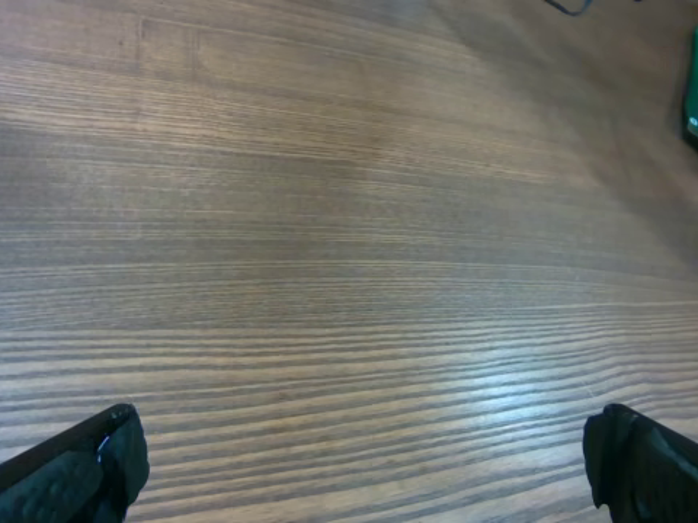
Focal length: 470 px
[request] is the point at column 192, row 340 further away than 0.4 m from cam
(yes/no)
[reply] no
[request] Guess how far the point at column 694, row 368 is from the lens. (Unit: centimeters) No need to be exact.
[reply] around 41 cm
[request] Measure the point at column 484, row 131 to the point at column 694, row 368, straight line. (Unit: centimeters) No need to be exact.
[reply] around 29 cm
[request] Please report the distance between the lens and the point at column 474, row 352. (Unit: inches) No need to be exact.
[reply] around 13 in
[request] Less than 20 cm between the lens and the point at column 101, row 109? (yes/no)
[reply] no
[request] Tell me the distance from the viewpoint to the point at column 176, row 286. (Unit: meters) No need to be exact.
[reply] around 0.28 m
